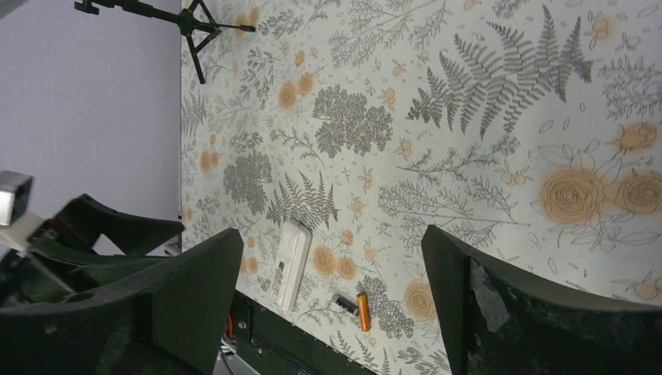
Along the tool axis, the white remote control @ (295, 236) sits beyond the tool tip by 16.6 cm.
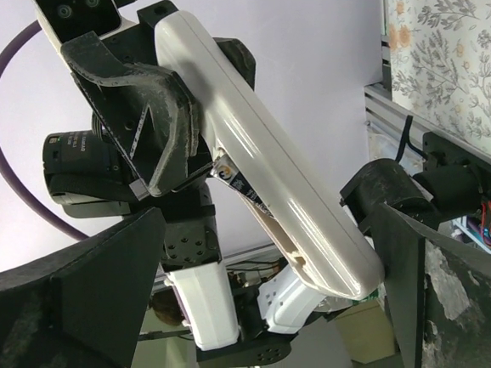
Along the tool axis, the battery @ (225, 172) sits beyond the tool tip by 1.1 cm.
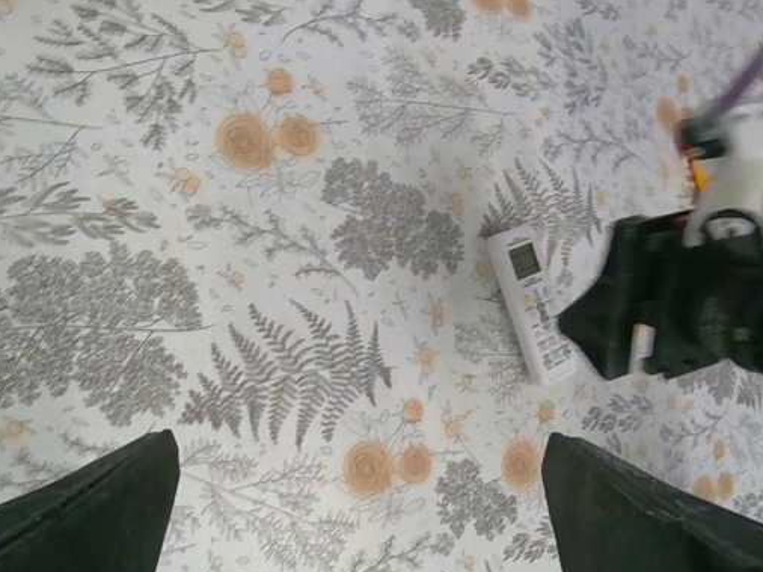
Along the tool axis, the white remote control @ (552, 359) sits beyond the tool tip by 26.7 cm.
